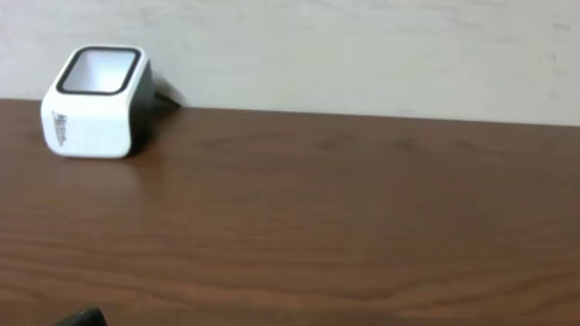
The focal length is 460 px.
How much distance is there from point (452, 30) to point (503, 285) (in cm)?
34.4

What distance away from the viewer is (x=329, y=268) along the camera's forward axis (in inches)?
13.87

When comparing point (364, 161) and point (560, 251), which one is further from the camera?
point (364, 161)

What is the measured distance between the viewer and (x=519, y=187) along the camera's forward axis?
455 mm

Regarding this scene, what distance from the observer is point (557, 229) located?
0.391 metres

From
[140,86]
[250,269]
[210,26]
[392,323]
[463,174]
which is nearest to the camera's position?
[392,323]

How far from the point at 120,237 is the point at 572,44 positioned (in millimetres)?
558

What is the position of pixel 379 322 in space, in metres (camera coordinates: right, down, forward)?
(0.061, 0.108, 0.303)

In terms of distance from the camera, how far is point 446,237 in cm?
38.5

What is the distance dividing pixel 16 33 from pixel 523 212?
0.625m

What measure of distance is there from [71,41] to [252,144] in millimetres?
271

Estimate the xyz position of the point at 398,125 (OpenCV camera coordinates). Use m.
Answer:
(0.140, -0.047, 0.586)

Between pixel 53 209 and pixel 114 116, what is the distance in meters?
0.111

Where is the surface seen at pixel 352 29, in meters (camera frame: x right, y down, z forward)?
(0.078, -0.164, 0.569)

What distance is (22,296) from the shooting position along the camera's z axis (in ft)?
1.089

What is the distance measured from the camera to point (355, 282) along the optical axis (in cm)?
33.9

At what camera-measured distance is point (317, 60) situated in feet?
1.939

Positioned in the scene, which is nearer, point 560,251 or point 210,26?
point 560,251

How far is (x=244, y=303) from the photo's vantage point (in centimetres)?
32.2

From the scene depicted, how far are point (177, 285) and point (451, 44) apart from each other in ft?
1.415

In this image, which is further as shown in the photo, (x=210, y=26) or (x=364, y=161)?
(x=210, y=26)

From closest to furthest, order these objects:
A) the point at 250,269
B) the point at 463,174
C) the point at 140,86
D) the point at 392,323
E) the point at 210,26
1. the point at 392,323
2. the point at 250,269
3. the point at 463,174
4. the point at 140,86
5. the point at 210,26

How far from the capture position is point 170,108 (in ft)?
2.071
